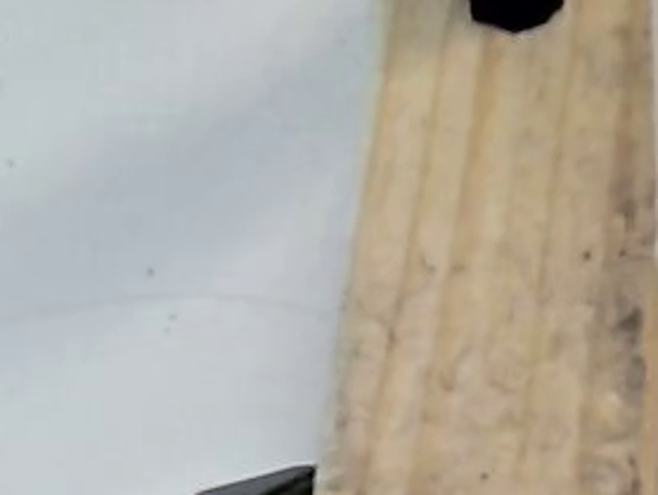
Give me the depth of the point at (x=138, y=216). About 13 cm
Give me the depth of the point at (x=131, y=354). About 12 cm
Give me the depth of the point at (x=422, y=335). About 8 cm
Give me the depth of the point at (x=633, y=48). About 9 cm
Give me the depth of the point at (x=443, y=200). About 9 cm
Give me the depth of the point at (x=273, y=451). About 10 cm
